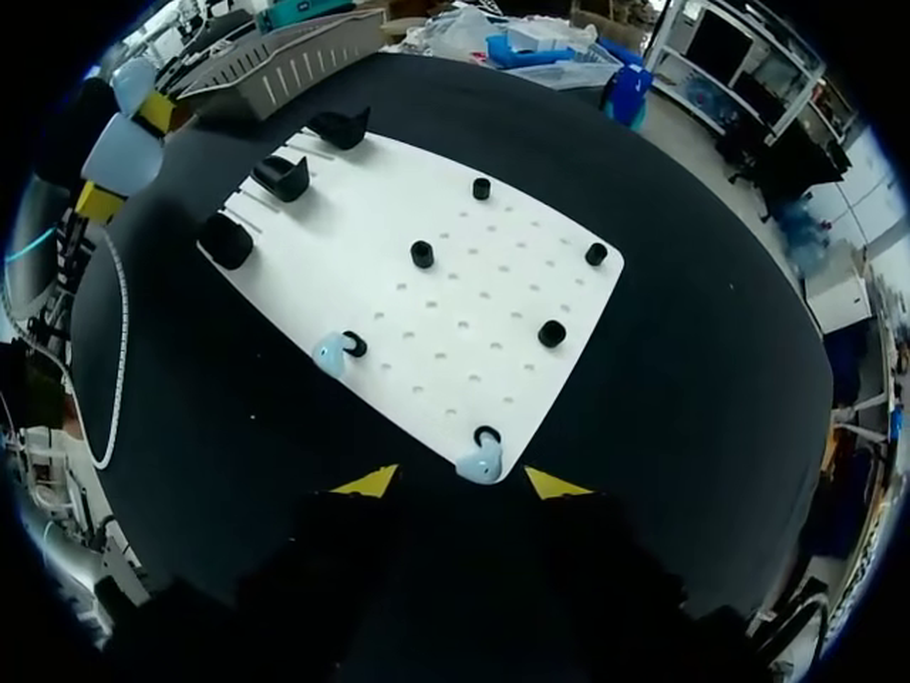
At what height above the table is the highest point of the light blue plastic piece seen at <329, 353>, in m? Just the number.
0.043
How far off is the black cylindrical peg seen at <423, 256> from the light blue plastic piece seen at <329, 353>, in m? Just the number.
0.070
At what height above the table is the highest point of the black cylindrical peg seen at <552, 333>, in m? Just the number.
0.020
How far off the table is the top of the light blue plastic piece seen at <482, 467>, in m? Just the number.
0.040
